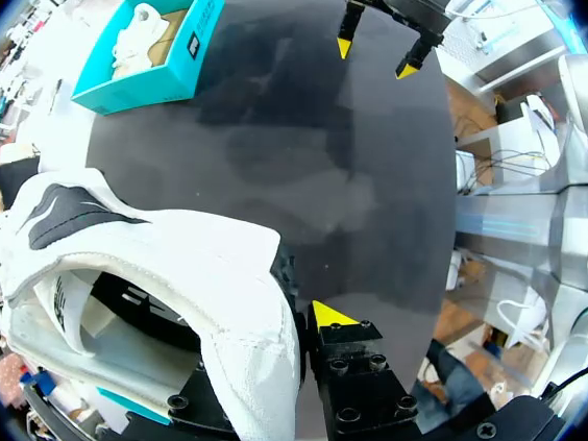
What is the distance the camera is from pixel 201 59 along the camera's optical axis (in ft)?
1.242

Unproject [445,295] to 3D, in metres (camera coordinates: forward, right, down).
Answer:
(1.188, 1.038, 0.518)

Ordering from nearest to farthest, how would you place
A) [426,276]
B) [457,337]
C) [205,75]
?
[205,75] < [426,276] < [457,337]

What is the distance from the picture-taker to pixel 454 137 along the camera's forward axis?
1.437 ft

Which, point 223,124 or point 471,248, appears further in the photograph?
point 471,248

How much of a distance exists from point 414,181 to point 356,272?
24.0 cm

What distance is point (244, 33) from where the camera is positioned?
1.279ft

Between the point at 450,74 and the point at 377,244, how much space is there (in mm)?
1757

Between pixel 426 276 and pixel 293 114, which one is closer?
pixel 293 114

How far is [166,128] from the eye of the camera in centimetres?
39.5

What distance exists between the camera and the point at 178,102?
0.393 metres

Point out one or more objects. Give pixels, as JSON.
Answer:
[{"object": "white shoe", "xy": [161, 275]}, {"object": "sneaker", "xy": [196, 242]}]

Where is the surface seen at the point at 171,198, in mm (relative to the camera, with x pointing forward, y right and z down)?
(406, -254, -45)

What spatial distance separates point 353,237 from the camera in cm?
43.5

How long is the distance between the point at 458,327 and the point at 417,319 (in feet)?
5.159

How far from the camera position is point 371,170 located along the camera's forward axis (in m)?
0.430

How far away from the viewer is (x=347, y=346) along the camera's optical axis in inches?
2.98

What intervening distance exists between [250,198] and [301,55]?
35.1 centimetres
